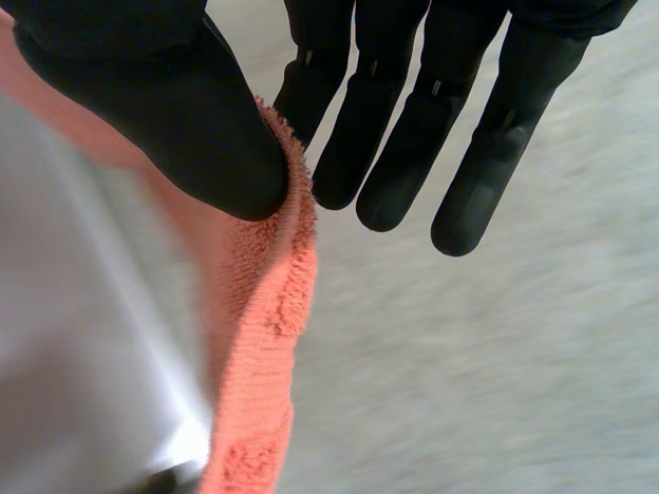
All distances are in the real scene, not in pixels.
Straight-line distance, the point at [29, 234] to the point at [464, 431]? About 56.8cm.
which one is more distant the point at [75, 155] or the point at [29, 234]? The point at [75, 155] sits farther back.
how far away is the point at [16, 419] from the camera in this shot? It's about 31.9cm away.
